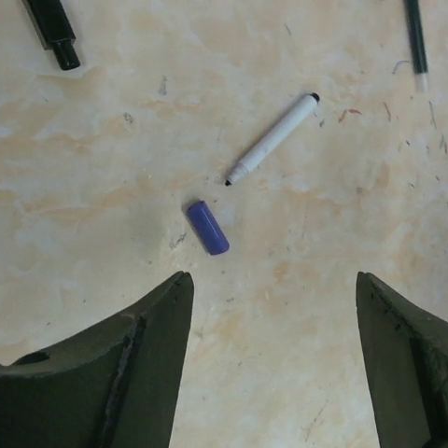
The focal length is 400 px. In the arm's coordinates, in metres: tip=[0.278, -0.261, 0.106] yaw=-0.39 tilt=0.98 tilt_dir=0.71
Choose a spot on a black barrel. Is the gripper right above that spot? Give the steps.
Black barrel: at (56, 32)
Where the gripper would land: (180, 253)
Error right in the picture ≈ -0.062 m
Error up in the picture ≈ 0.101 m
Picture right, in the arm's axes = (cos(yaw), sin(yaw)) = (cos(-0.39), sin(-0.39)) = (0.925, -0.380)
Picture up, in the arm's axes = (-sin(yaw), cos(yaw)) = (0.380, 0.925)
Move = error right × picture right + error up × picture up = -0.062 × (0.925, -0.380) + 0.101 × (0.380, 0.925) = (-0.019, 0.117) m
New position = tip + move = (0.278, -0.261) + (-0.019, 0.117) = (0.259, -0.144) m
Length of the move = √((-0.019)² + 0.117²) = 0.119 m
Lined up (within 0.02 m)? 0.119 ≥ 0.02, so no
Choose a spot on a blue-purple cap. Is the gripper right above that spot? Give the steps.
Blue-purple cap: at (206, 227)
Where the gripper would land: (180, 253)
Error right in the picture ≈ 0.012 m
Error up in the picture ≈ 0.015 m
Picture right, in the arm's axes = (cos(yaw), sin(yaw)) = (cos(-0.39), sin(-0.39)) = (0.925, -0.380)
Picture up, in the arm's axes = (-sin(yaw), cos(yaw)) = (0.380, 0.925)
Move = error right × picture right + error up × picture up = 0.012 × (0.925, -0.380) + 0.015 × (0.380, 0.925) = (0.017, 0.009) m
New position = tip + move = (0.278, -0.261) + (0.017, 0.009) = (0.295, -0.252) m
Length of the move = √(0.017² + 0.009²) = 0.019 m
Lined up (within 0.02 m)? 0.019 < 0.02, so yes
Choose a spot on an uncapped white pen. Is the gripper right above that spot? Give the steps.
Uncapped white pen: at (273, 137)
Where the gripper would land: (180, 253)
Error right in the picture ≈ 0.054 m
Error up in the picture ≈ 0.068 m
Picture right, in the arm's axes = (cos(yaw), sin(yaw)) = (cos(-0.39), sin(-0.39)) = (0.925, -0.380)
Picture up, in the arm's axes = (-sin(yaw), cos(yaw)) = (0.380, 0.925)
Move = error right × picture right + error up × picture up = 0.054 × (0.925, -0.380) + 0.068 × (0.380, 0.925) = (0.076, 0.042) m
New position = tip + move = (0.278, -0.261) + (0.076, 0.042) = (0.354, -0.219) m
Length of the move = √(0.076² + 0.042²) = 0.087 m
Lined up (within 0.02 m)? 0.087 ≥ 0.02, so no
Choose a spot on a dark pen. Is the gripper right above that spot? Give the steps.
Dark pen: at (415, 43)
Where the gripper would land: (180, 253)
Error right in the picture ≈ 0.183 m
Error up in the picture ≈ 0.153 m
Picture right, in the arm's axes = (cos(yaw), sin(yaw)) = (cos(-0.39), sin(-0.39)) = (0.925, -0.380)
Picture up, in the arm's axes = (-sin(yaw), cos(yaw)) = (0.380, 0.925)
Move = error right × picture right + error up × picture up = 0.183 × (0.925, -0.380) + 0.153 × (0.380, 0.925) = (0.227, 0.072) m
New position = tip + move = (0.278, -0.261) + (0.227, 0.072) = (0.505, -0.189) m
Length of the move = √(0.227² + 0.072²) = 0.238 m
Lined up (within 0.02 m)? 0.238 ≥ 0.02, so no
